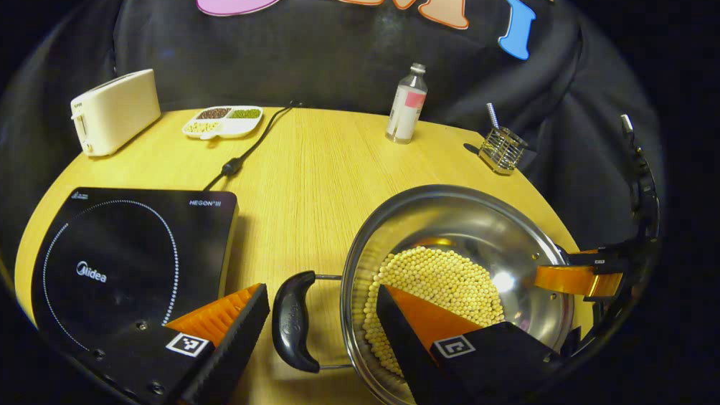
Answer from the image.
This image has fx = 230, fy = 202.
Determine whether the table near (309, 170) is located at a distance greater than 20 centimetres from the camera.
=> Yep.
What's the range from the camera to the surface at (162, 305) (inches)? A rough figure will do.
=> 4 inches.
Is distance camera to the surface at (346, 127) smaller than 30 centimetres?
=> Nope.
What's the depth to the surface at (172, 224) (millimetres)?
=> 151 millimetres.
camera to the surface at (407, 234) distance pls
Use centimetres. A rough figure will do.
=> 23 centimetres.
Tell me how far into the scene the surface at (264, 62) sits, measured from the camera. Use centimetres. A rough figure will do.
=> 42 centimetres.
